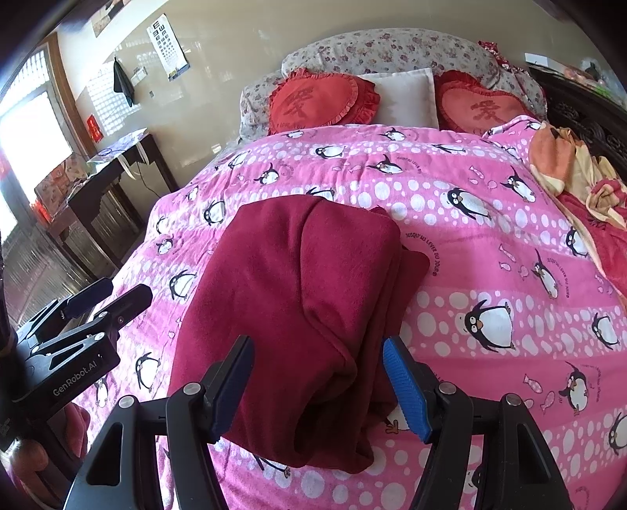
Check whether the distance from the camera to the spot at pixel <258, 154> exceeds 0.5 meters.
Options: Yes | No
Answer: No
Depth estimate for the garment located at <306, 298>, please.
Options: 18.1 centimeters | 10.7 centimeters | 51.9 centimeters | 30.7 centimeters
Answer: 18.1 centimeters
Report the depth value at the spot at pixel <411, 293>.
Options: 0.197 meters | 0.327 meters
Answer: 0.197 meters
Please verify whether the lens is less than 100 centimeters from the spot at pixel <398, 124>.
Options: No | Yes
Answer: Yes
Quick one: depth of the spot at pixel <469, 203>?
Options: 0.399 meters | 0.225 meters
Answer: 0.225 meters
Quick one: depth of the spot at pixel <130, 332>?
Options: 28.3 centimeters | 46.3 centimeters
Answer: 28.3 centimeters
